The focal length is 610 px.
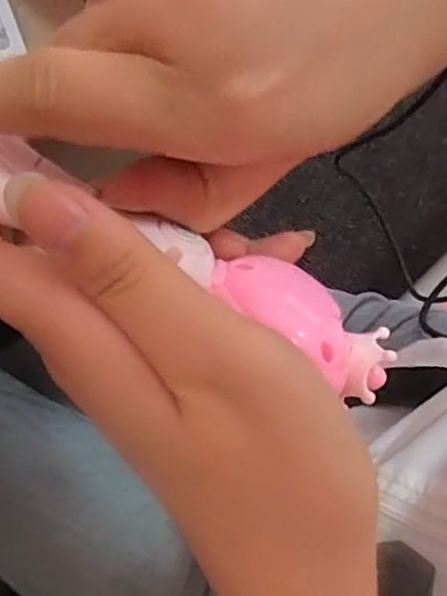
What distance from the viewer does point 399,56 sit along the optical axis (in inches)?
5.51

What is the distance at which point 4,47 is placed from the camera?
296 millimetres

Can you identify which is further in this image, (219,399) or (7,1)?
(7,1)

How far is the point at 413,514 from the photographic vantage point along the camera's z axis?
0.244 metres

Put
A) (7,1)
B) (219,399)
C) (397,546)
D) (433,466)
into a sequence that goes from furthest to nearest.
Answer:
(7,1)
(433,466)
(397,546)
(219,399)

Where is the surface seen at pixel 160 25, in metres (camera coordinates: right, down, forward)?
(-0.012, -0.051, 0.118)

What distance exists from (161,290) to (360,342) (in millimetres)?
69

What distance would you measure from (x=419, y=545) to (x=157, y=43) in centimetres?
20.5

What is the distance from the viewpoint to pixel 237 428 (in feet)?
0.387

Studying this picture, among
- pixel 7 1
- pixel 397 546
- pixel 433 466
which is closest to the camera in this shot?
pixel 397 546

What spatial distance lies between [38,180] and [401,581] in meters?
0.179

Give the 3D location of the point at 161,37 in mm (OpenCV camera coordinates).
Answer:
(-12, -49, 118)

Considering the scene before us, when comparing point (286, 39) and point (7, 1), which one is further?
point (7, 1)

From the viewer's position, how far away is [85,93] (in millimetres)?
122

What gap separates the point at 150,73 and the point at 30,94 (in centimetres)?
2.5

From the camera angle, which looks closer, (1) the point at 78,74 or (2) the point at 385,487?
(1) the point at 78,74

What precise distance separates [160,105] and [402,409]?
10.85 inches

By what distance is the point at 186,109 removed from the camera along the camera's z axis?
0.401 ft

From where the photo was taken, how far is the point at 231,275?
0.519 ft

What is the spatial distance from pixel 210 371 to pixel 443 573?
0.528 ft

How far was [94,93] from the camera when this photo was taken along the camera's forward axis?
122 millimetres

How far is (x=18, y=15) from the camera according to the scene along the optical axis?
0.305 m

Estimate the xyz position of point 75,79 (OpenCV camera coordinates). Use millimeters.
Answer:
(-30, -43, 122)
